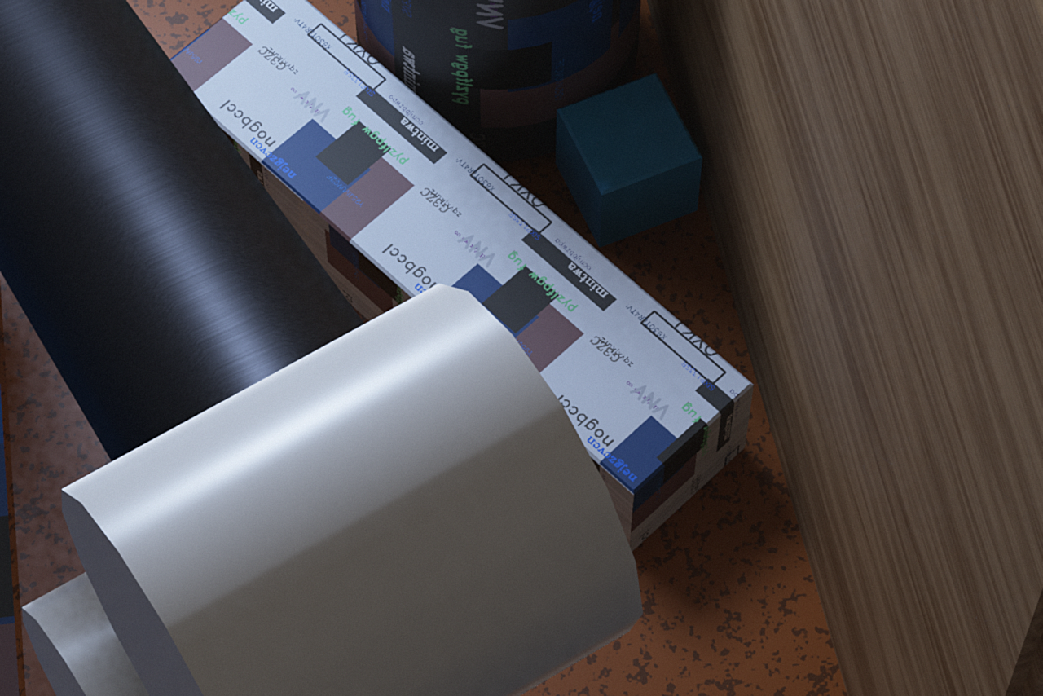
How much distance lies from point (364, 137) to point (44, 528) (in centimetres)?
13.8

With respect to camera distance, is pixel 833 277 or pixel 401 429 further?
pixel 833 277

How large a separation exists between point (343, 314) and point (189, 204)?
0.128ft

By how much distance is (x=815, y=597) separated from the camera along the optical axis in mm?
887

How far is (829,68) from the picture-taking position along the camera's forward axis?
0.748m

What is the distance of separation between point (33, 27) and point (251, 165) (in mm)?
273

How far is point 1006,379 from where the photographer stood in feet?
2.111

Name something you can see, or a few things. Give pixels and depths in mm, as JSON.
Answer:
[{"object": "box", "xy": [473, 233], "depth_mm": 895}]

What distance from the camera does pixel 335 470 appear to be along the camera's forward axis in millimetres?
513

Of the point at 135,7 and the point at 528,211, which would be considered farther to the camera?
the point at 135,7

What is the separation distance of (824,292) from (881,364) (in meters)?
0.052

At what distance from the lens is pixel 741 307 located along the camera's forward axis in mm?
920

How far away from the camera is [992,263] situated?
637 millimetres

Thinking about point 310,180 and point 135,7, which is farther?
point 135,7

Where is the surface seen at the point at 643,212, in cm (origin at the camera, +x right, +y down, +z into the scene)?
(3.4, -3.8, 93.0)

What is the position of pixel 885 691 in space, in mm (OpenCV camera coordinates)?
(91, 86, 822)

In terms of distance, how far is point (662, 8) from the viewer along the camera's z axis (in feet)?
3.131

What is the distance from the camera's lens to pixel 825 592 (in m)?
0.876
